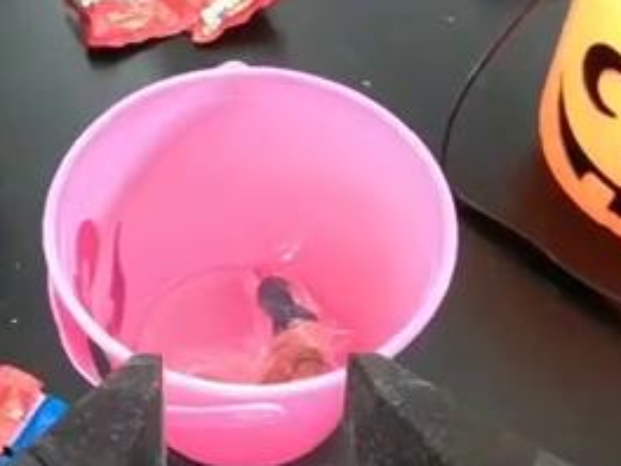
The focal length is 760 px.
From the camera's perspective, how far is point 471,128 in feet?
1.538

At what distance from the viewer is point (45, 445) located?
71 millimetres

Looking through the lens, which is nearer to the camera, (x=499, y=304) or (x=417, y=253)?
(x=417, y=253)

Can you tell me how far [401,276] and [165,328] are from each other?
4.83 inches

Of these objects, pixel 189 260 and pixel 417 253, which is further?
pixel 189 260

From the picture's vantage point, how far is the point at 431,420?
8.5 centimetres

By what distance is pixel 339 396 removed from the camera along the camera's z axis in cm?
25.4

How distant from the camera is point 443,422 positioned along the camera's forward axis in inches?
3.33

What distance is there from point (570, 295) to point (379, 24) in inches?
8.71

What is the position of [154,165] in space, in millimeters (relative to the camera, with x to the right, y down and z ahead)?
(-68, -29, 322)

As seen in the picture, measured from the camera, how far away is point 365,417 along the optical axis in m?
0.098

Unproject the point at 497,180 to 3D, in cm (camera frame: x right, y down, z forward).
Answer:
(10.1, -2.9, 44.6)

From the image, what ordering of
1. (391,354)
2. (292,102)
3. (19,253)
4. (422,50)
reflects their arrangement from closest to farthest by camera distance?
1. (391,354)
2. (292,102)
3. (19,253)
4. (422,50)

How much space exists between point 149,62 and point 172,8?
0.139 feet

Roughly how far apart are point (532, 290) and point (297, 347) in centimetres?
12.7

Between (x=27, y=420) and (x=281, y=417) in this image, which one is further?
(x=27, y=420)

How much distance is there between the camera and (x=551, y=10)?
541 millimetres

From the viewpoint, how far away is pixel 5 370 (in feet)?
1.077

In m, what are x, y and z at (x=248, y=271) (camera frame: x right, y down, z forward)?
(-0.032, 0.019, 0.380)

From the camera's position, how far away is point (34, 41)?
48.6 cm

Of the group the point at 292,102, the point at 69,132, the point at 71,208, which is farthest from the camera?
the point at 69,132

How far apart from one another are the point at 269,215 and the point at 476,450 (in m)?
0.287

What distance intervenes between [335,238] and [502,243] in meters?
0.112
